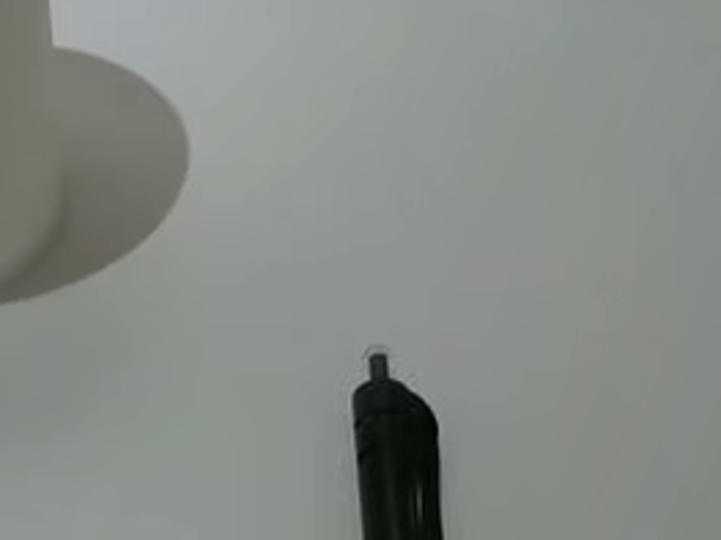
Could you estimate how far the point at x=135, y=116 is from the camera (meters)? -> Approximately 0.283 m.
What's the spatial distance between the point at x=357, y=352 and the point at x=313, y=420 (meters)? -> Somewhere around 0.019 m.
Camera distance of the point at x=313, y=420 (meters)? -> Roughly 0.221 m.
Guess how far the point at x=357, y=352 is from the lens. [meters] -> The depth is 0.232 m.
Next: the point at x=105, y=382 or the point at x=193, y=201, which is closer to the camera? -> The closer one is the point at x=105, y=382.
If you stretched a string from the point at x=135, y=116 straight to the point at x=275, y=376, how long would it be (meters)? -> That's roughly 0.092 m.
